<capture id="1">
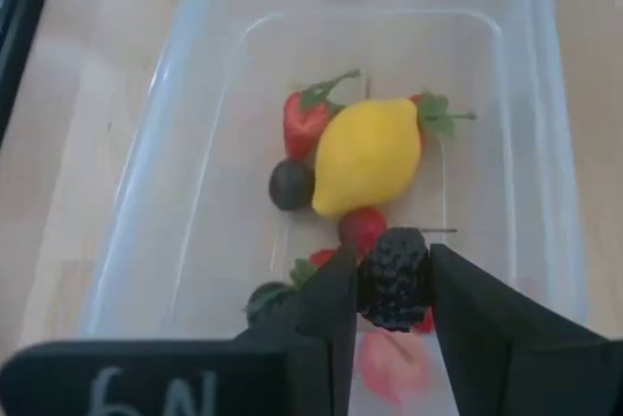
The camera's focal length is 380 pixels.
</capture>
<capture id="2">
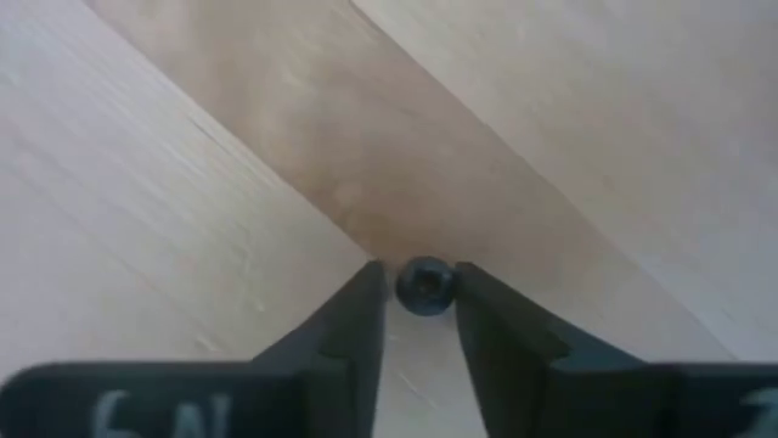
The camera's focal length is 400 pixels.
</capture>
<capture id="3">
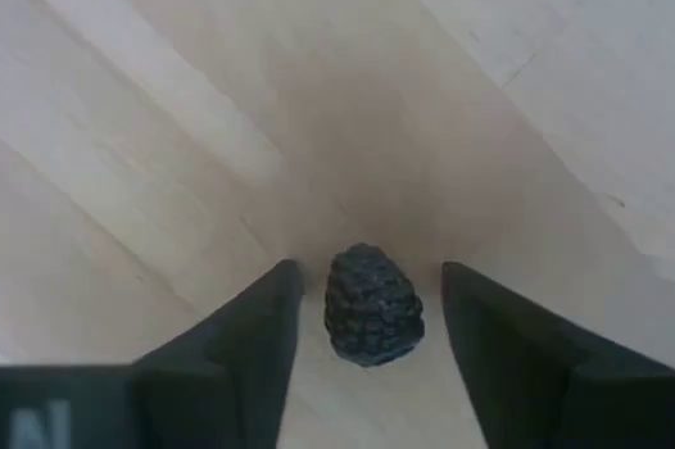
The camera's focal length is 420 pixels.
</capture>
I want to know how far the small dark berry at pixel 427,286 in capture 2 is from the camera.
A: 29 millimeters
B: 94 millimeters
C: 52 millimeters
B
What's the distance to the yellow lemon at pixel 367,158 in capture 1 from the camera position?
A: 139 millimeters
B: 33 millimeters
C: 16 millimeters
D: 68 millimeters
A
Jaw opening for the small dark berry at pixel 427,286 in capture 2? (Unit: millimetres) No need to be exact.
14 millimeters.
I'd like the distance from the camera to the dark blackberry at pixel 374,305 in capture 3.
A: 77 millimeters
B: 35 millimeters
A
